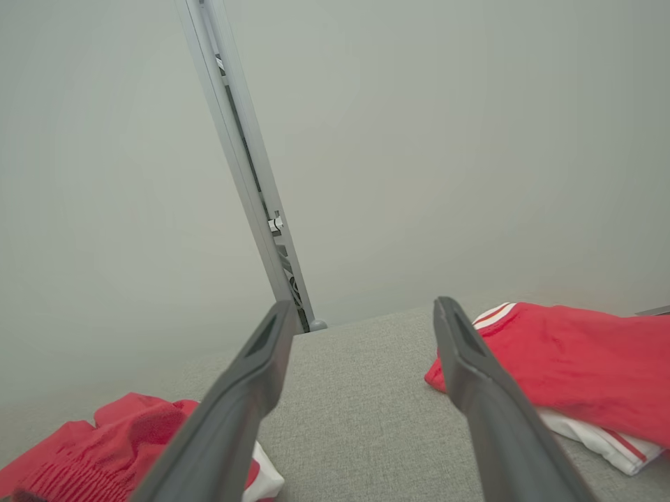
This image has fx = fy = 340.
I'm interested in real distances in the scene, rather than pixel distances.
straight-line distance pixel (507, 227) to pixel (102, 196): 82.4cm
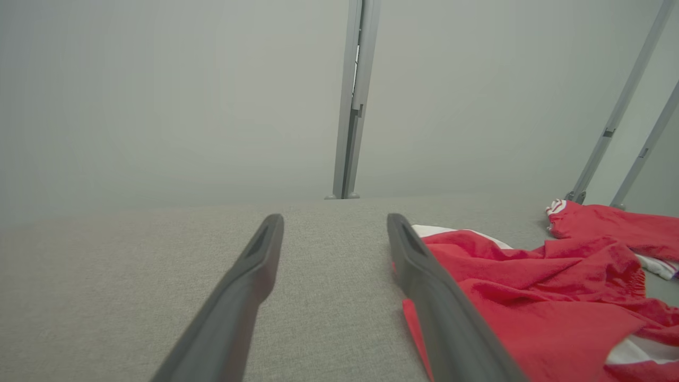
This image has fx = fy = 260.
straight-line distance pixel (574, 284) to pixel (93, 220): 58.6cm
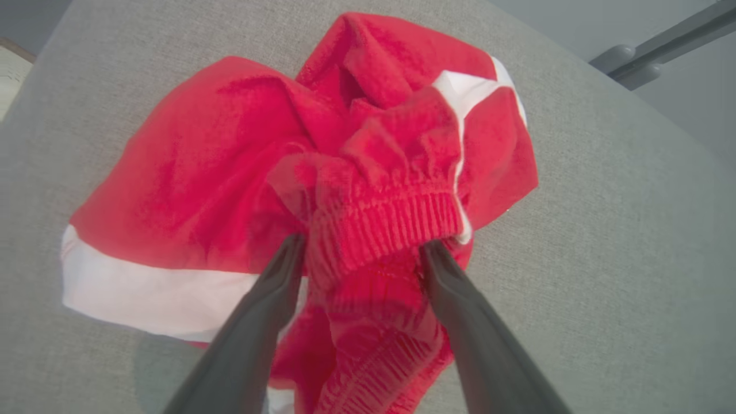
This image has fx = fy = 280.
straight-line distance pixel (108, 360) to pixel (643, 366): 37.9cm
